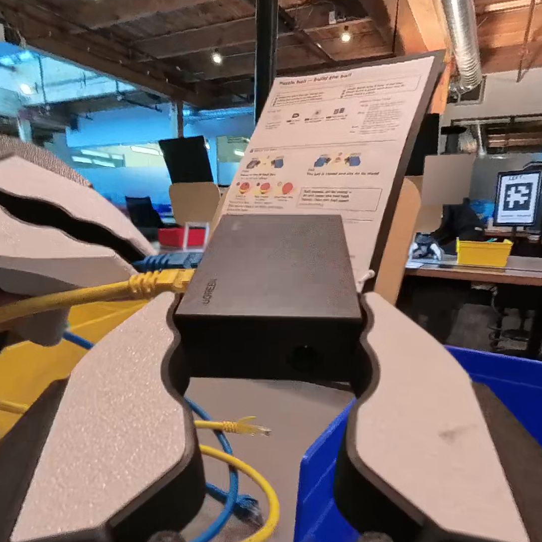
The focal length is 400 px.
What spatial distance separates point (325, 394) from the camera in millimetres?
538

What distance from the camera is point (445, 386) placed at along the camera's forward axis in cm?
8.7

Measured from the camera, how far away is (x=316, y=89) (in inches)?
29.07

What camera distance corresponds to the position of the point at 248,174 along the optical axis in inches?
28.15

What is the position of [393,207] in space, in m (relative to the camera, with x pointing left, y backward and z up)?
(-0.163, -0.557, 0.079)

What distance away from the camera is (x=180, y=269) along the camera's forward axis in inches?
6.34

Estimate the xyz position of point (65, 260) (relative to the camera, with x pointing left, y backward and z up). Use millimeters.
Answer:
(78, -155, 2)

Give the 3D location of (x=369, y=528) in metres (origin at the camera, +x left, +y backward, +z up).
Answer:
(-0.018, -0.067, -0.047)

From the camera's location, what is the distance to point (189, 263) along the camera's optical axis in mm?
164

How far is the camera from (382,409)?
8.0cm

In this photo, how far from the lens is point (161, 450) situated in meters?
0.070

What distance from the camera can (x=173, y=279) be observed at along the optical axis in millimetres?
154
